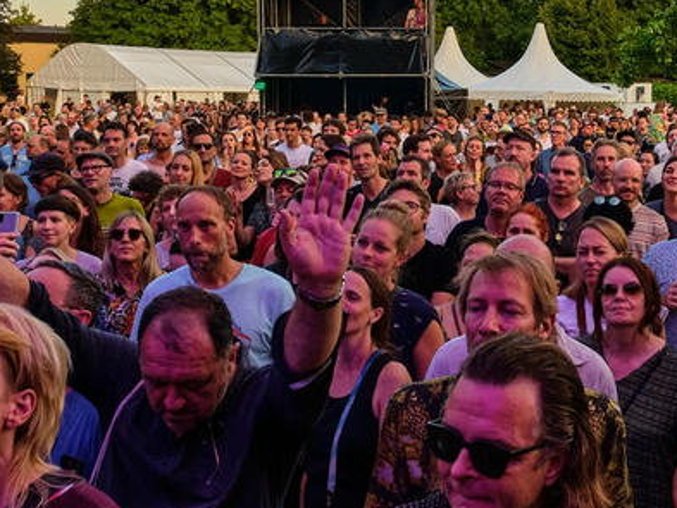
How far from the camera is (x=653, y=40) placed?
29.7m

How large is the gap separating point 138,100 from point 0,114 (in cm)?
1637

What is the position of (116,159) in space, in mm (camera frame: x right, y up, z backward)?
(-1818, 785, -9080)

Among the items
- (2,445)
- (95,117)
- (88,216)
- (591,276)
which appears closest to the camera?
(2,445)

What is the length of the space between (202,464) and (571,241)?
4.16 m

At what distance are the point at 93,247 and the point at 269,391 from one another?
12.6 ft

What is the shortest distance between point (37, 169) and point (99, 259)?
1.70m

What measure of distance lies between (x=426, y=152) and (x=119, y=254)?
464 cm

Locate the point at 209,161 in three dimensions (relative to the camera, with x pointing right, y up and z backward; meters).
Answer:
(-1.20, 0.87, -10.23)

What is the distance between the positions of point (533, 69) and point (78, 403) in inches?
1344

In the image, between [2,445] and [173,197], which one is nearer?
[2,445]

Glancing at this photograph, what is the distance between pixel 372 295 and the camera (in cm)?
375

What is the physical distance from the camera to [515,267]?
3.35 meters

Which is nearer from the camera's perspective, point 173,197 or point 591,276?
point 591,276

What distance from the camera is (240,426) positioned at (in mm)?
2851

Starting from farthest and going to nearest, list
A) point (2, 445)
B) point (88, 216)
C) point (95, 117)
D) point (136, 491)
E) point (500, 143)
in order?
point (95, 117), point (500, 143), point (88, 216), point (136, 491), point (2, 445)

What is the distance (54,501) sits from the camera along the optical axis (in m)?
2.35

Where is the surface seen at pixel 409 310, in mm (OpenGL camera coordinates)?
(279, -222, -4271)

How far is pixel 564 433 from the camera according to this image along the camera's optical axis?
2.17 metres

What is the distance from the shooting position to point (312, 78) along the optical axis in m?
23.6

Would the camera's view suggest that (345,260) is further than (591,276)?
No

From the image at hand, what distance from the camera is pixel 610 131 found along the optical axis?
15.1m

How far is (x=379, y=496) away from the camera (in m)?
3.01
